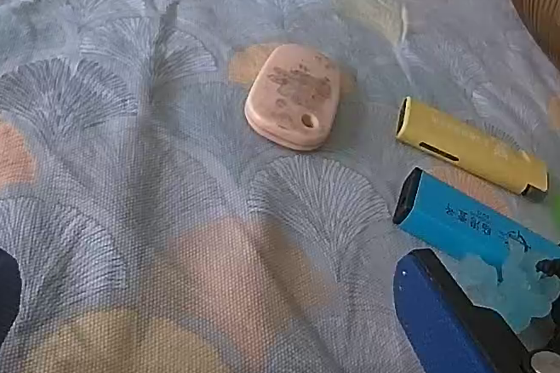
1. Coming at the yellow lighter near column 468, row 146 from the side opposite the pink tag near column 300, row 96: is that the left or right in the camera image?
Right
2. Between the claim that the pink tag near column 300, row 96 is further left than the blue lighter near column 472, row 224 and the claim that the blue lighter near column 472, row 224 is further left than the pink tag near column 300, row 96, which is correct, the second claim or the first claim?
The first claim
